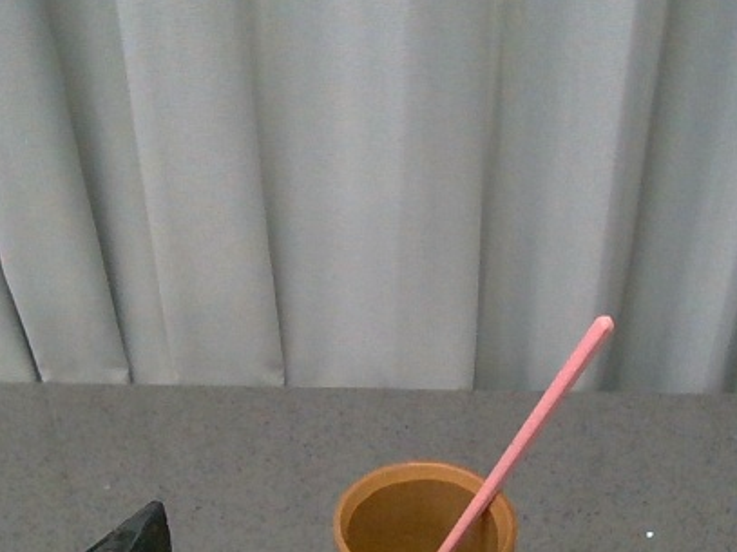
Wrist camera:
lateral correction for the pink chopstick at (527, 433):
Right
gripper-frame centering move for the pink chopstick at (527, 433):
Right 2 in, down 5 in
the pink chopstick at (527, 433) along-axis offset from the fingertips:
7 in
